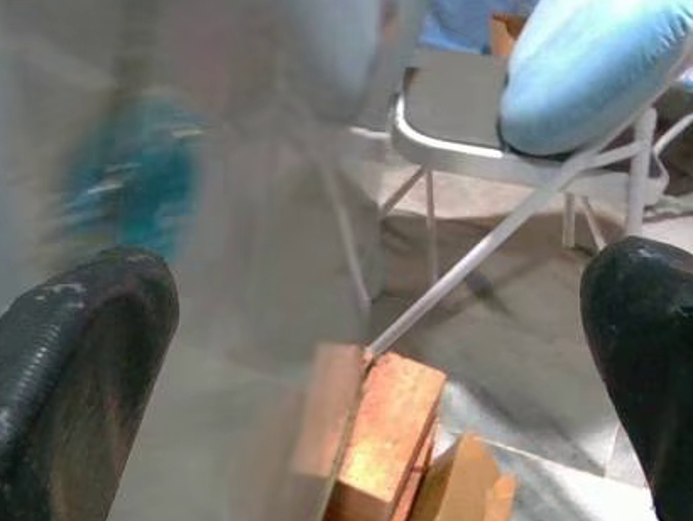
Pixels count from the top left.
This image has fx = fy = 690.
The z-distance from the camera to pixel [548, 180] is 91.5 cm.
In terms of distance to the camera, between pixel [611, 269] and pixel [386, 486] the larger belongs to pixel [386, 486].
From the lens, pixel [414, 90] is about 103.0 cm away.
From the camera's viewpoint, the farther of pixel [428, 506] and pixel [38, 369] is pixel [428, 506].
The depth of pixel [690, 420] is 7.5 cm.
